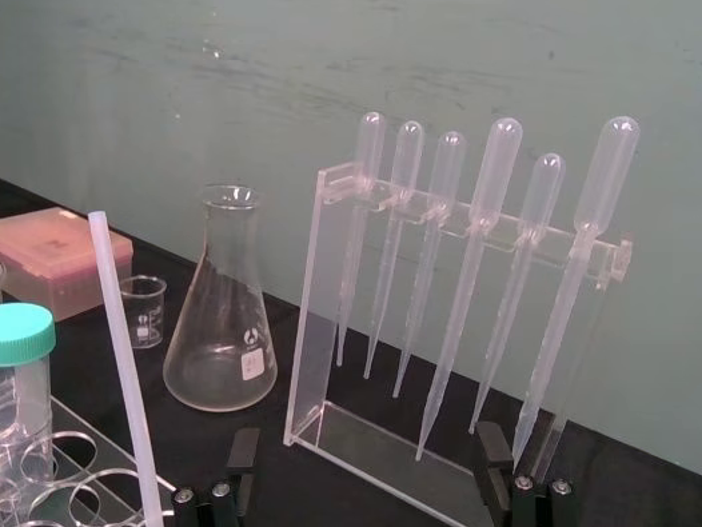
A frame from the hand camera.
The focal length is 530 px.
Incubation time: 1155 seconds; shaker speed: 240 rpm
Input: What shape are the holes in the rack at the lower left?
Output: Round
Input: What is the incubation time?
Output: 1155 seconds
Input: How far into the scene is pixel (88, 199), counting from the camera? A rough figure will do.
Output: 1092 mm
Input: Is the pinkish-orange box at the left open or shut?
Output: Shut
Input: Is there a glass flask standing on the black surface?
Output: Yes, there is
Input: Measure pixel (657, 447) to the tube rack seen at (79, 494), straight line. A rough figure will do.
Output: 645 mm
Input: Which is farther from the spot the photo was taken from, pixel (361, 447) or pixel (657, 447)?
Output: pixel (657, 447)
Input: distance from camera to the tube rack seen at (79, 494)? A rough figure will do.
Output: 272 mm
